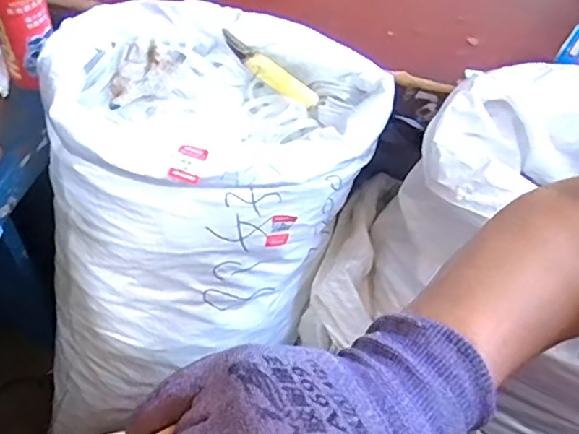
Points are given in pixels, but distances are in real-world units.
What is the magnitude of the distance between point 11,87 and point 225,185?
300 mm

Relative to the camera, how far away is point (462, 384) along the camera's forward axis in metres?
0.245

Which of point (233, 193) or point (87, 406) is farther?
point (87, 406)

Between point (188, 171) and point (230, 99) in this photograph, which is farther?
point (230, 99)

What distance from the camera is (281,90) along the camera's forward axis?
0.657m

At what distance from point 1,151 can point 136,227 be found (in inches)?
6.76

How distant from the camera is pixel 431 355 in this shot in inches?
9.87

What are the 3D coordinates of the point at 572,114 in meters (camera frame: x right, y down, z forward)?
(0.265, -0.098, 0.561)

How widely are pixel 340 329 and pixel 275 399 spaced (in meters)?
0.506

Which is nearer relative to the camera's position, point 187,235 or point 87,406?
point 187,235

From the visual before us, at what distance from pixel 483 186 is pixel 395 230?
150 mm

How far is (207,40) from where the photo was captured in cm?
65.1

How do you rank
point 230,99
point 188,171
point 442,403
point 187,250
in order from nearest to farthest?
1. point 442,403
2. point 188,171
3. point 187,250
4. point 230,99

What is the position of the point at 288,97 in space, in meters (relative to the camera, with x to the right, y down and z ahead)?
(-0.002, -0.139, 0.652)

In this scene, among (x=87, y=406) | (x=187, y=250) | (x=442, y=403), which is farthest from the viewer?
(x=87, y=406)

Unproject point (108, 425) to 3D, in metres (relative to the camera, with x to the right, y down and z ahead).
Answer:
(-0.251, 0.290, 0.764)

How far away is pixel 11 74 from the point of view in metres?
0.612

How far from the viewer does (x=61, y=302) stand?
0.714 metres

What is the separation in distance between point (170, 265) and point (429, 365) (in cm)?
39.2

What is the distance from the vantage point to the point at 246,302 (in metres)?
0.664

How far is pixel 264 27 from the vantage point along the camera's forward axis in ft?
2.127

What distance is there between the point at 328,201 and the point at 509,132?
0.635 ft

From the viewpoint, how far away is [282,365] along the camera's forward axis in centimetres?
23.0
